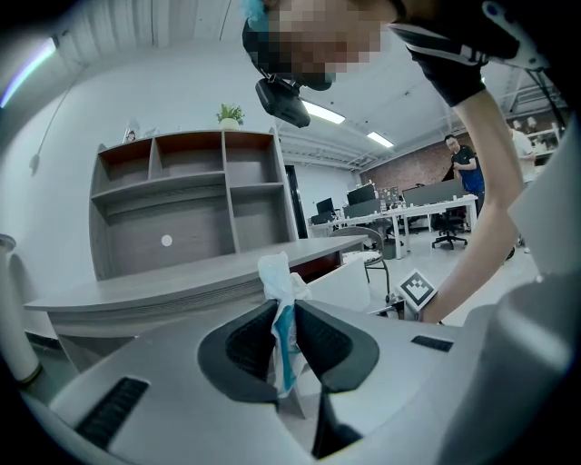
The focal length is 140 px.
Between point (389, 169) and the tissue at pixel (275, 273), the one more in the foreground is the tissue at pixel (275, 273).
Between point (208, 202) and point (374, 161), the one more in the foreground is point (208, 202).
Between point (249, 244) and point (310, 208), the one more in the foreground is point (249, 244).
The camera is separated from point (316, 165) by 3.93 metres.
The distance from the camera to point (331, 194) is 4.08 metres.
